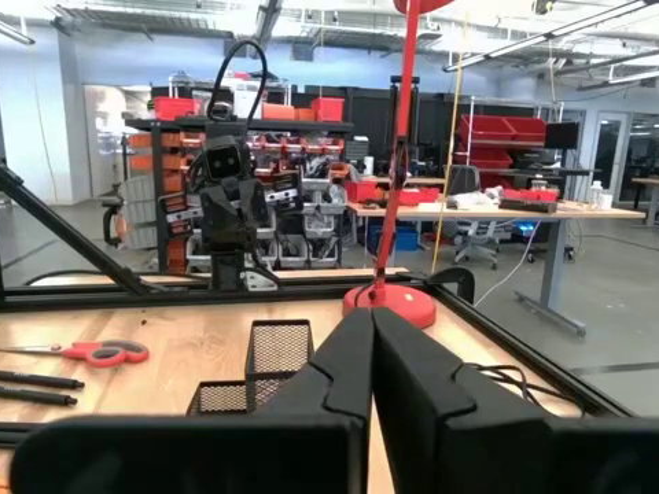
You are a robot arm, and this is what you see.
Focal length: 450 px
I'm trying to figure out if the spot at pixel <658, 169> or the spot at pixel <453, 362> is closer to the camera. Which?
=> The spot at pixel <453, 362>
Is the spot at pixel <552, 50> less than 10 meters from the camera?
=> Yes
is the camera less than 6 meters away from the spot at pixel <100, 47>
=> Yes
Is the spot at pixel <66, 118> less than 11 meters from the camera?
=> Yes
The spot at pixel <553, 327> is how far from the camera? Roughly is fine.
=> 2.8 meters
How far is the spot at pixel <21, 84> from me, looking through this camera? Roughly is fine.
=> 4.6 meters
